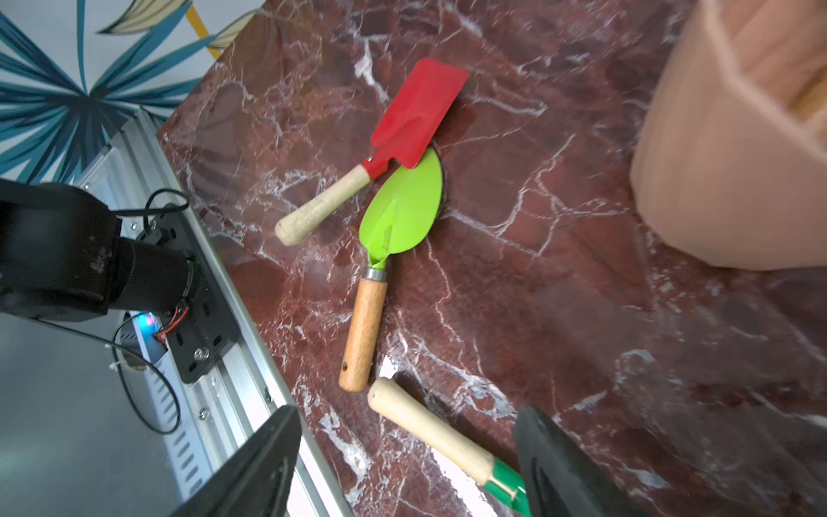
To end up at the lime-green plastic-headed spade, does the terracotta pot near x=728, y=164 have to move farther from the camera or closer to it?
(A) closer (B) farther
B
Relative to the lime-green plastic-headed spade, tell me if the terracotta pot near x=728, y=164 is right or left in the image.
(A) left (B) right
B
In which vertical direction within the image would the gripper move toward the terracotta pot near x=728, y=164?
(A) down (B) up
B
